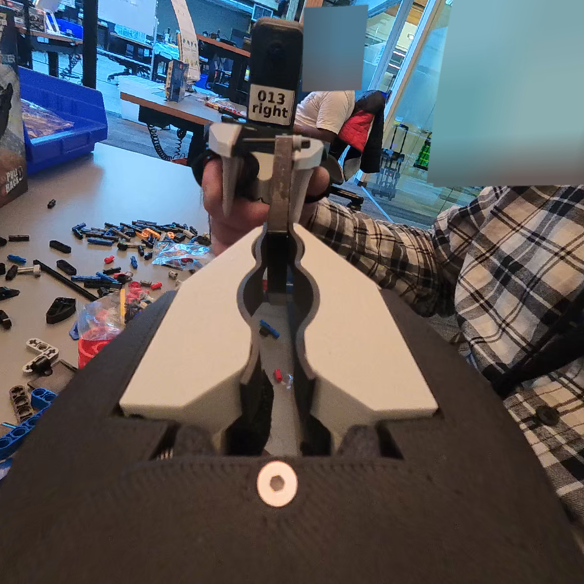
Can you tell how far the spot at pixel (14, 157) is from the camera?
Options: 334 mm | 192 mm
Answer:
334 mm
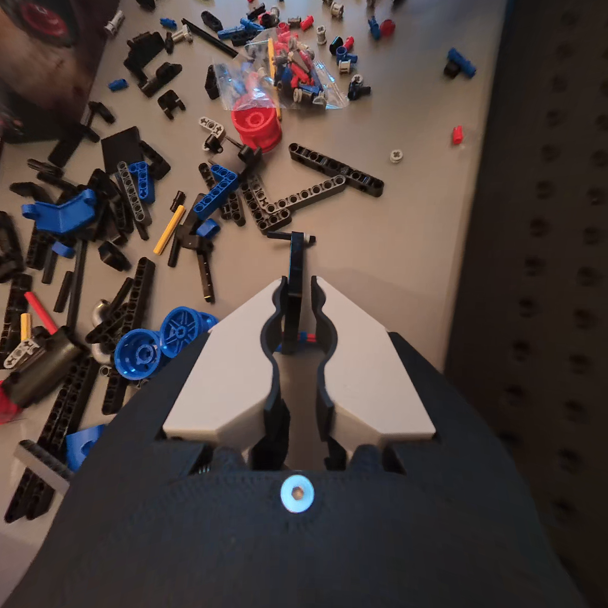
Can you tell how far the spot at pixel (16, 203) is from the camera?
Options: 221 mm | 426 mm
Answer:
221 mm
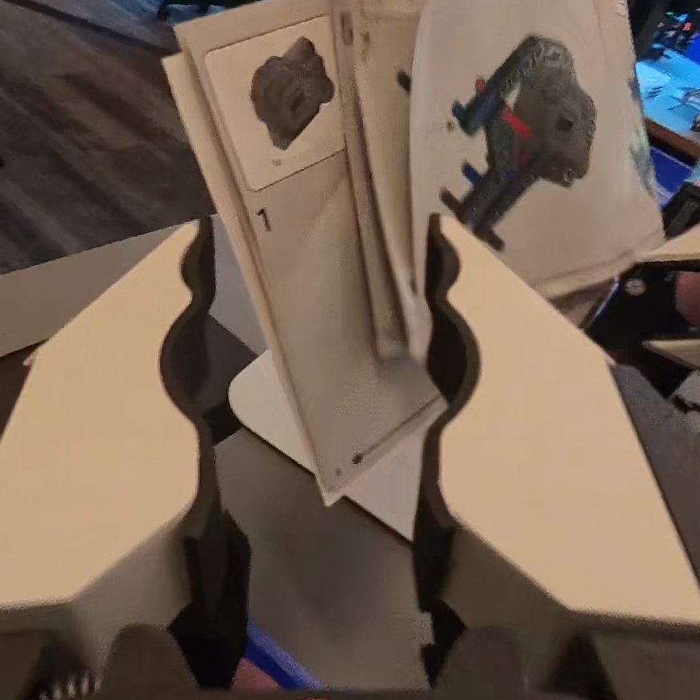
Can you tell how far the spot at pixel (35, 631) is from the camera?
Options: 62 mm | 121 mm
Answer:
62 mm
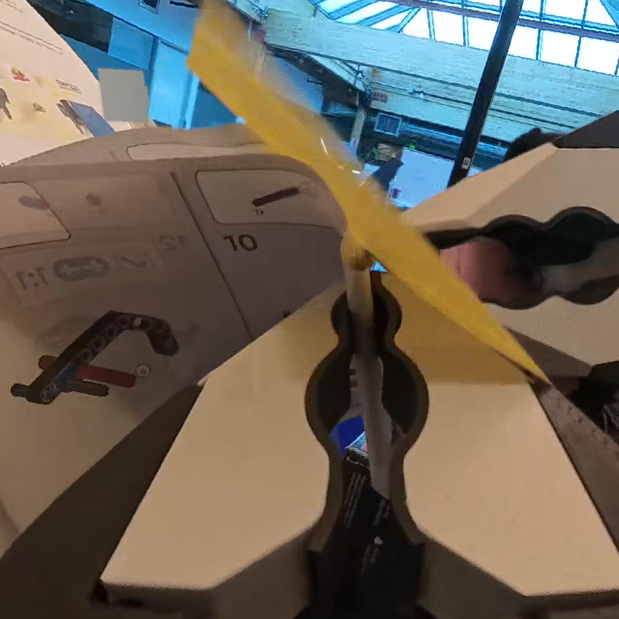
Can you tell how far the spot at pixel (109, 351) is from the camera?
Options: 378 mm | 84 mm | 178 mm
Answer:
178 mm
